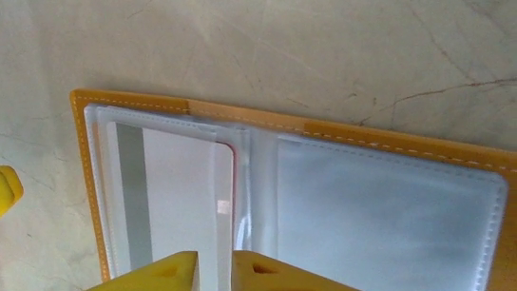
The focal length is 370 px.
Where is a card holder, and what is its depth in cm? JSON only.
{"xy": [401, 228], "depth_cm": 10.0}
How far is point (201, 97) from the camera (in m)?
0.130
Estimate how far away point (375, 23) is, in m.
0.092
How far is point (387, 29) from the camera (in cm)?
9.0
